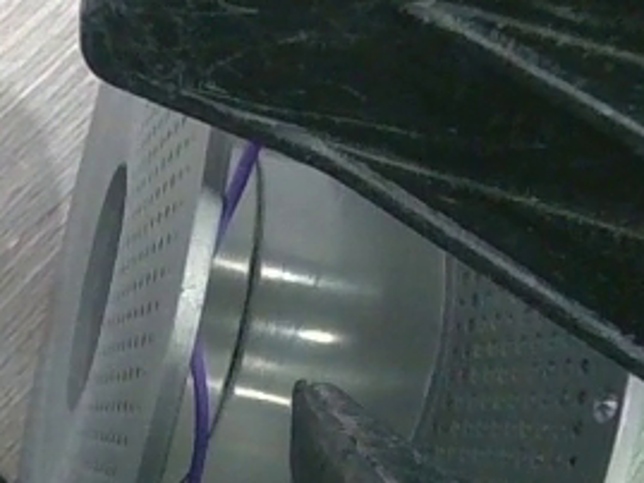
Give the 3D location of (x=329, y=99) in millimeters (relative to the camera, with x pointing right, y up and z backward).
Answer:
(0, 14, -102)

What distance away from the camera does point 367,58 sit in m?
0.096

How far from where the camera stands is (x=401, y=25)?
9.1 cm

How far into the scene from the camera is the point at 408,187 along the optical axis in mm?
106

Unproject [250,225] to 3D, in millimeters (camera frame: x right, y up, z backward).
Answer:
(-14, 3, -199)

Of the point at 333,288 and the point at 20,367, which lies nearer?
the point at 333,288

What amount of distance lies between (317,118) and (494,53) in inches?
0.87

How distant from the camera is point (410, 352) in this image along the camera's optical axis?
194 mm

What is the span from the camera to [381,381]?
199 millimetres

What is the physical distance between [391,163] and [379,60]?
1.3 centimetres

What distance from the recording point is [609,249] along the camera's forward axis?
10.5 centimetres

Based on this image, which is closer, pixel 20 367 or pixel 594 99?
pixel 594 99

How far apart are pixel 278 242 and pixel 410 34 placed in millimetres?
110

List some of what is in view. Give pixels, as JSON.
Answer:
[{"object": "cable", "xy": [202, 419]}]

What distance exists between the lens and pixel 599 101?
0.087m

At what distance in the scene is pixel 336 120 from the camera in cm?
10.4
